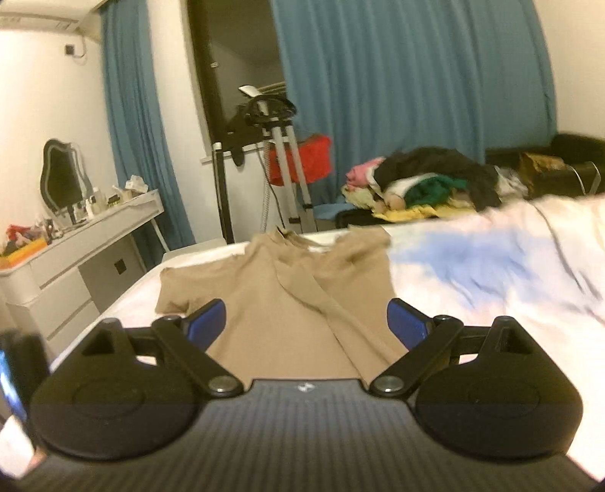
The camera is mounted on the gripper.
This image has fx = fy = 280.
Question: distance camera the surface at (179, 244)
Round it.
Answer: 2.0 metres

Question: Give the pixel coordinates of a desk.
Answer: (74, 242)

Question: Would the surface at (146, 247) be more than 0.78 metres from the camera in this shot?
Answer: Yes

